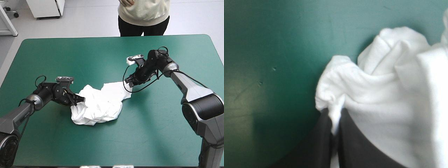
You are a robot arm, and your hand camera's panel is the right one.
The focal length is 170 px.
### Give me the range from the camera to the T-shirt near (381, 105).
118 millimetres

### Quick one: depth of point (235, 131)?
115 millimetres

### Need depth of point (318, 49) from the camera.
115 millimetres

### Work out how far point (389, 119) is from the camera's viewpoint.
119 millimetres

